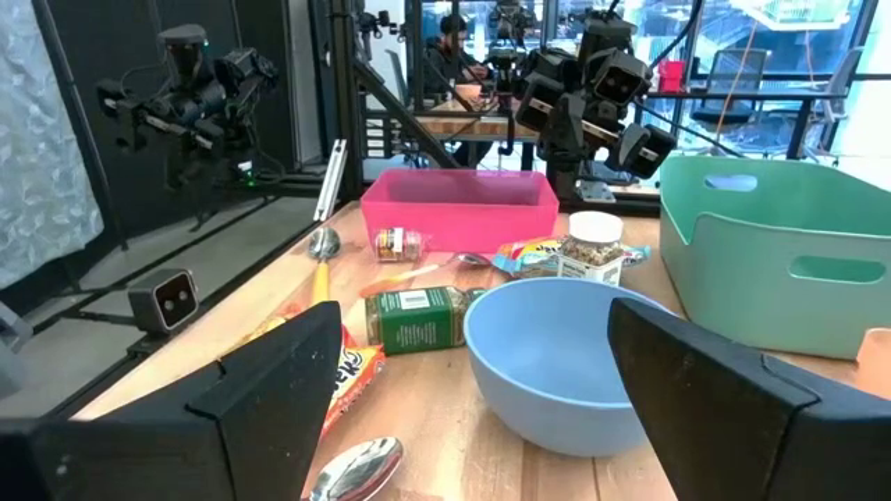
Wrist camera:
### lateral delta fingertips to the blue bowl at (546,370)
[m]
Looks like 0.070m right.

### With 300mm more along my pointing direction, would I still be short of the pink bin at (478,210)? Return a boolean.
true

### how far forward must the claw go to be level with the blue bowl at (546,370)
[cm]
20.3cm forward.

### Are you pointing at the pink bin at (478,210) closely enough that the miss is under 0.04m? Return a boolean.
false

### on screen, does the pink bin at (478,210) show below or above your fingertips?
The pink bin at (478,210) appears above the fingertips in the photo.

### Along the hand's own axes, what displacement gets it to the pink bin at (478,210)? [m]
It's 0.031m right, 0.096m down and 0.438m forward.

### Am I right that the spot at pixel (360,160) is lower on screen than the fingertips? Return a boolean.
False.

